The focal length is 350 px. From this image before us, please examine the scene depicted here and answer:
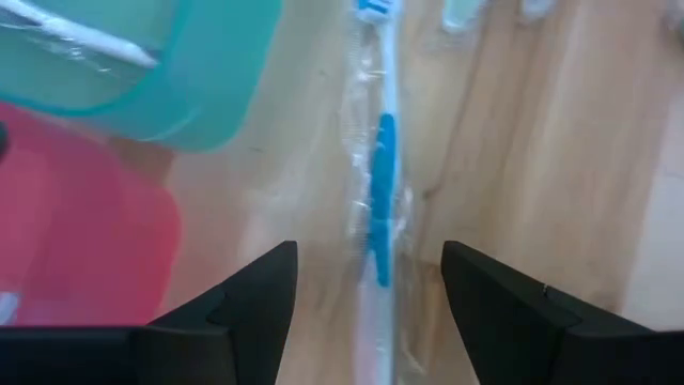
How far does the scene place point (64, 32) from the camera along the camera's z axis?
12.8 centimetres

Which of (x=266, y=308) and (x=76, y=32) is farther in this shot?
(x=76, y=32)

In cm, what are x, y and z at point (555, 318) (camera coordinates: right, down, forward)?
(3.7, 2.2, 6.1)

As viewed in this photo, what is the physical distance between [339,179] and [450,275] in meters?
0.053

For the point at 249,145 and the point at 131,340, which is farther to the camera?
the point at 249,145

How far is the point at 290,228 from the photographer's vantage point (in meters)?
0.128

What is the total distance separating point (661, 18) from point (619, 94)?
3.6 cm

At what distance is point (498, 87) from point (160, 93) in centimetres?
13.0

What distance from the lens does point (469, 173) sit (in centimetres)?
12.9

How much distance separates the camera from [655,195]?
0.416 feet

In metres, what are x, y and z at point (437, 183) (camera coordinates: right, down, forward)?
(0.035, -0.005, 0.129)

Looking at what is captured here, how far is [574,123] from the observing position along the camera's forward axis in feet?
0.428

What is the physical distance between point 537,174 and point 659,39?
0.074m

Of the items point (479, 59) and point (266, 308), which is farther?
point (479, 59)

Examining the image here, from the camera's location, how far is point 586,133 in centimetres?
13.0

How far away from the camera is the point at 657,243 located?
0.125 metres

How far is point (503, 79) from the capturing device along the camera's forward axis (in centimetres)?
13.3

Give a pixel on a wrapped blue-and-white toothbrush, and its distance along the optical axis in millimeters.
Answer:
(379, 182), 129 millimeters
